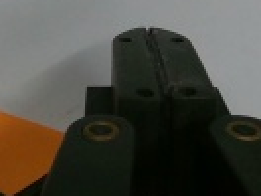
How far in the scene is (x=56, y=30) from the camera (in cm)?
11.9

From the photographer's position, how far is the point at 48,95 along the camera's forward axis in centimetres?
11.2

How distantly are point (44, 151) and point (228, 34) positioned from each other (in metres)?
0.068

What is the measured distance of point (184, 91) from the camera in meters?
0.077

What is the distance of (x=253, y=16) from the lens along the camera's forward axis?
0.137m

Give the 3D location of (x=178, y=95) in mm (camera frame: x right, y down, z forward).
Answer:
(8, 0, 74)

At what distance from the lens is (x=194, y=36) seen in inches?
5.07

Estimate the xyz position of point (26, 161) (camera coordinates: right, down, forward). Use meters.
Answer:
(-0.023, 0.014, 0.096)

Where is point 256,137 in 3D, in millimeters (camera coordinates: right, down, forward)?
(20, 6, 69)

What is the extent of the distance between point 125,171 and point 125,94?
19mm

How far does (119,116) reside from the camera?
0.248 feet

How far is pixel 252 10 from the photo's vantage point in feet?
0.451

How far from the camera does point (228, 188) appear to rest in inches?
2.49

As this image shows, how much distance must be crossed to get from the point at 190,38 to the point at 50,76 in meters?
0.044

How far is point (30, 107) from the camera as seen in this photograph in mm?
110
